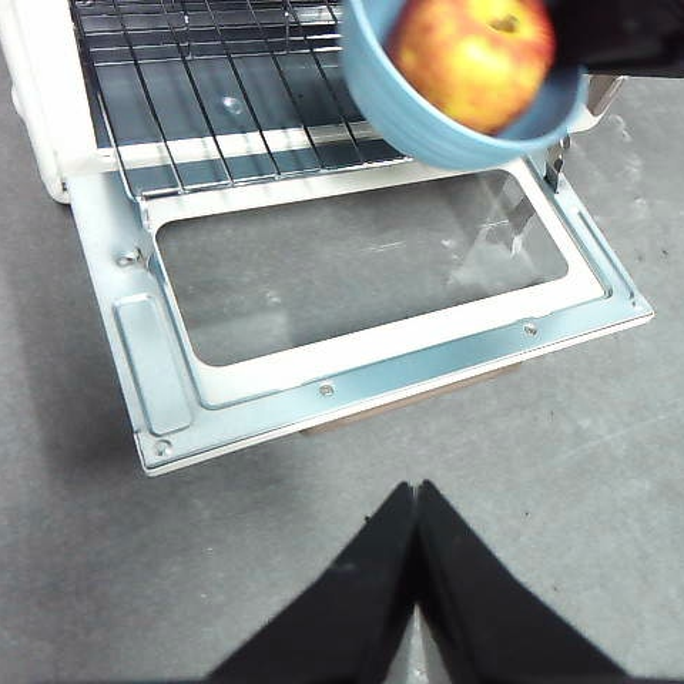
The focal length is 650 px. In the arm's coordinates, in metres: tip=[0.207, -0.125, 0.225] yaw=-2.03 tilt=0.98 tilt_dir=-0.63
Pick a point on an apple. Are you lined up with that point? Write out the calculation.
Apple: at (478, 57)
Where the gripper would land if lowered vertically: (310, 667)
Gap right in the picture ≈ 0.035 m
Gap up in the picture ≈ 0.210 m
Picture right, in the arm's axes = (cos(yaw), sin(yaw)) = (cos(-2.03), sin(-2.03)) = (-0.443, -0.896)
Picture up, in the arm's axes = (-sin(yaw), cos(yaw)) = (0.896, -0.443)
Move = gap right · picture right + gap up · picture up = 0.035 · (-0.443, -0.896) + 0.210 · (0.896, -0.443) = (0.173, -0.124) m
Goal = tip + move = (0.207, -0.125) + (0.173, -0.124) = (0.380, -0.249) m
Distance to move = √(0.173² + (-0.124)²) = 0.213 m
Lined up (within 0.02 m)? 0.213 ≥ 0.02, so no
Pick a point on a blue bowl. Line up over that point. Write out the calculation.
Blue bowl: at (401, 114)
Where the gripper would land if lowered vertically: (310, 667)
Gap right in the picture ≈ 0.007 m
Gap up in the picture ≈ 0.194 m
Picture right, in the arm's axes = (cos(yaw), sin(yaw)) = (cos(-2.03), sin(-2.03)) = (-0.443, -0.896)
Picture up, in the arm's axes = (-sin(yaw), cos(yaw)) = (0.896, -0.443)
Move = gap right · picture right + gap up · picture up = 0.007 · (-0.443, -0.896) + 0.194 · (0.896, -0.443) = (0.171, -0.092) m
Goal = tip + move = (0.207, -0.125) + (0.171, -0.092) = (0.378, -0.217) m
Distance to move = √(0.171² + (-0.092)²) = 0.194 m
Lined up already (within 0.02 m)? 0.194 ≥ 0.02, so no
